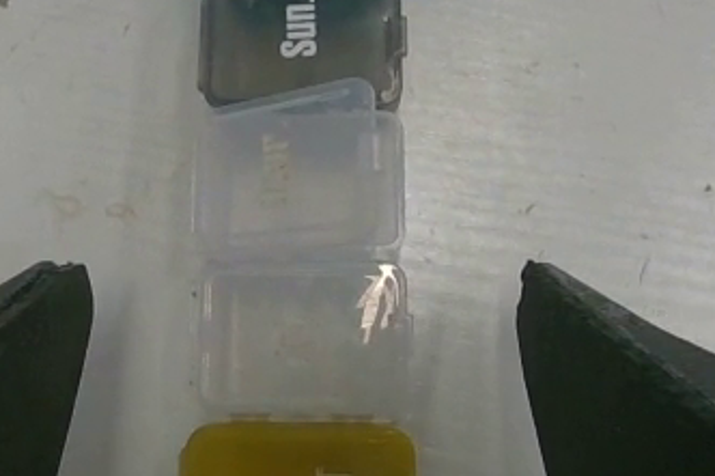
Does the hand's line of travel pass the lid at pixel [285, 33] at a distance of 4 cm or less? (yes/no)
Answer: yes
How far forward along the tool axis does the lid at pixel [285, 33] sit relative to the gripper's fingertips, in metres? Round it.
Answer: 0.05 m
